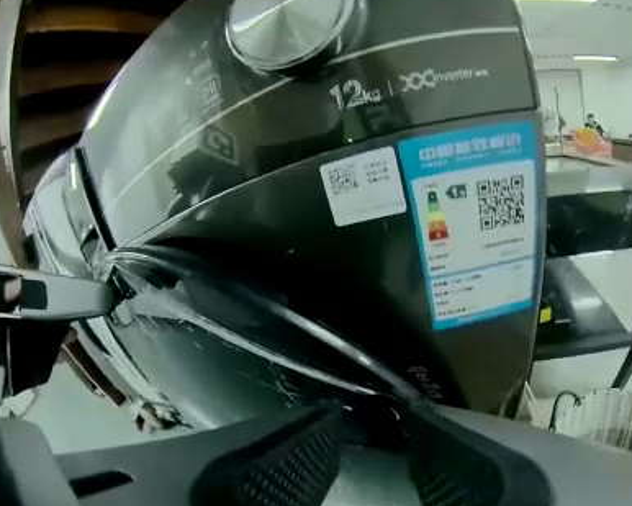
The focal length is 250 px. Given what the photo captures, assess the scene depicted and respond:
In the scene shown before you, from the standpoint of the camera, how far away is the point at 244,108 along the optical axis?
144 mm

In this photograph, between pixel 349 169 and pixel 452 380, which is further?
pixel 452 380

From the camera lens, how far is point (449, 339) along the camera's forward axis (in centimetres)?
15.4

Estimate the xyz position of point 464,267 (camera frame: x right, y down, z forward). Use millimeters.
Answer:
(88, 8, 130)

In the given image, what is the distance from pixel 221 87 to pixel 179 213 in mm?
106

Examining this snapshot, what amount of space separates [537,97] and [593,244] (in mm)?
621

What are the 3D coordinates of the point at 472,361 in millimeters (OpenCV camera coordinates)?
(120, 85, 157)

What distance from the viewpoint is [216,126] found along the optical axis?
157 millimetres

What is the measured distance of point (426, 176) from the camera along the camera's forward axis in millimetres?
119

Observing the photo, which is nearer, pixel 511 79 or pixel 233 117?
pixel 511 79

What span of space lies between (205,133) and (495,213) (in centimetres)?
19.0

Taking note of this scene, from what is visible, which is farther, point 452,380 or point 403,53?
point 452,380

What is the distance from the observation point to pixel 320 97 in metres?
0.12

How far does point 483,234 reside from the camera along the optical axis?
4.67 inches

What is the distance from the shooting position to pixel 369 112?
118mm

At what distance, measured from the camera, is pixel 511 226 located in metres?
0.11

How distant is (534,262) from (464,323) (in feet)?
0.20

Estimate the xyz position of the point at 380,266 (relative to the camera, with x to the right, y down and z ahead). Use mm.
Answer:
(40, 8, 150)

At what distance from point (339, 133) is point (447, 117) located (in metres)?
0.06

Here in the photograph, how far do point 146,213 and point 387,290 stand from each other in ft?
0.75

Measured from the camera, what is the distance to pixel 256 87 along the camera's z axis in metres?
0.14
